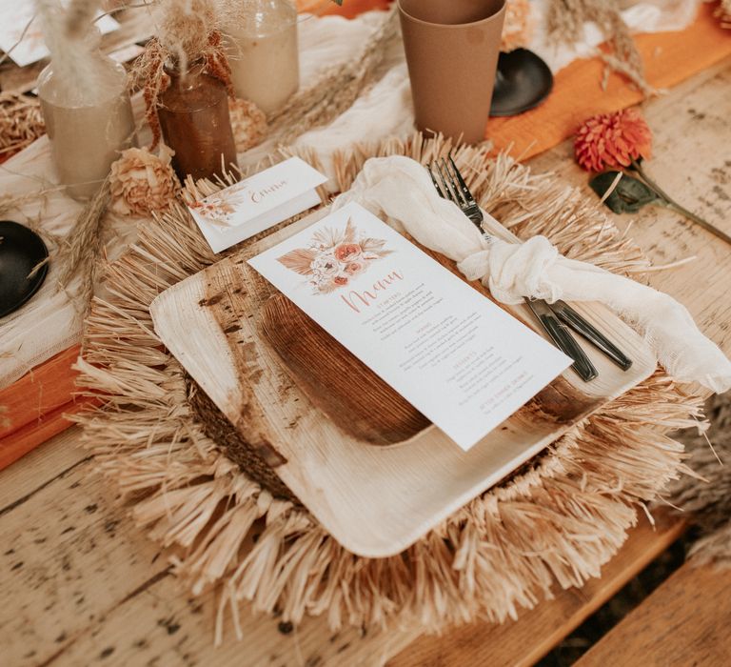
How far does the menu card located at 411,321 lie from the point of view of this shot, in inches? 24.8 in.
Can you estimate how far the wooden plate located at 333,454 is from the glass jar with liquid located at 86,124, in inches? 12.8 in.
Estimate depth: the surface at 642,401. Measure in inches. 24.8 in.
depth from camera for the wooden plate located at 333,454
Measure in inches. 23.2 in.
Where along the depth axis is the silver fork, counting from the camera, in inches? 25.7 in.
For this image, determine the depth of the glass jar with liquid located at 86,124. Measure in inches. 28.4 in.
